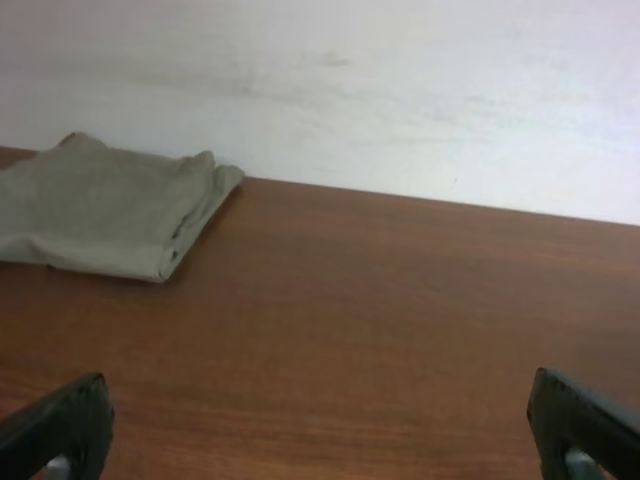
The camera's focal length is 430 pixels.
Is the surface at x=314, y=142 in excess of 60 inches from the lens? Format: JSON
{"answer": false}
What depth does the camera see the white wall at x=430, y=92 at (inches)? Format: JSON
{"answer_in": 22.1}
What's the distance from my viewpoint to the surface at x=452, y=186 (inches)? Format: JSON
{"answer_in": 24.4}
